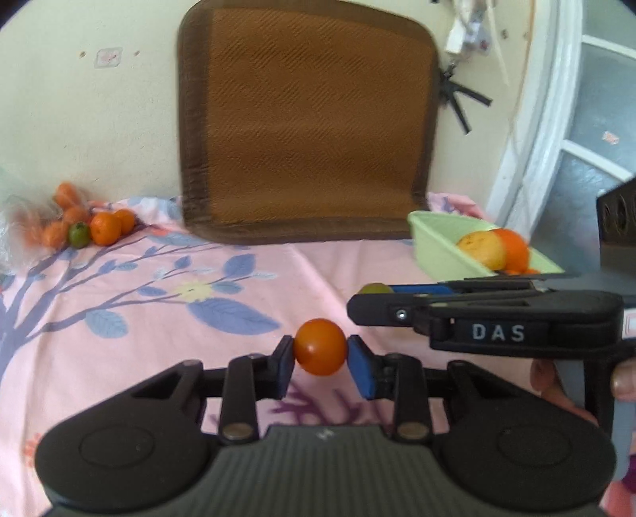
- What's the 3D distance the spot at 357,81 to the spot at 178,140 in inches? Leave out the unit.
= 9.7
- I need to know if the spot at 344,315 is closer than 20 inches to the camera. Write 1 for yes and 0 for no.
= 1
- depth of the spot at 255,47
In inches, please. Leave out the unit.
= 10.6
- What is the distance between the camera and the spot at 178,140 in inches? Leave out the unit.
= 12.0
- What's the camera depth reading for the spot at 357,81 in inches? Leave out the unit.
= 13.4
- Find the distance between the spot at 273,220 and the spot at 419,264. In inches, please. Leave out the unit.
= 7.2
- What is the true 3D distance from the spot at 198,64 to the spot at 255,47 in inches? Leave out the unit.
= 2.8
